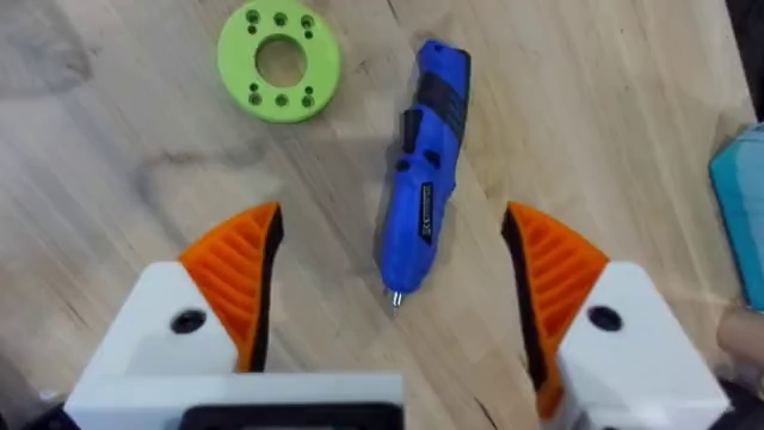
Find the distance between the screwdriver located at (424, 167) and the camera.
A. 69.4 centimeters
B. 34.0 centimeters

B

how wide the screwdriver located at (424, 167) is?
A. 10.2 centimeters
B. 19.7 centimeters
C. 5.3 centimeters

C

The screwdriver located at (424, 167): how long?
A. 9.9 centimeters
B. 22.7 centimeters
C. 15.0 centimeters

B

